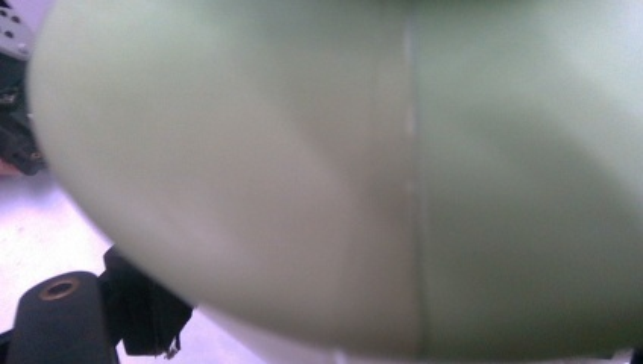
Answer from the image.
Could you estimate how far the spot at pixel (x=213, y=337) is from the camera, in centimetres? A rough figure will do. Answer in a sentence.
Measured from the camera, the spot at pixel (x=213, y=337) is 23 cm away.

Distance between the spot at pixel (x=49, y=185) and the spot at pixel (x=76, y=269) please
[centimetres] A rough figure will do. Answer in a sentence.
The straight-line distance between the spot at pixel (x=49, y=185) and the spot at pixel (x=76, y=269) is 10 cm.

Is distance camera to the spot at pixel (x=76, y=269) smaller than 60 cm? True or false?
True

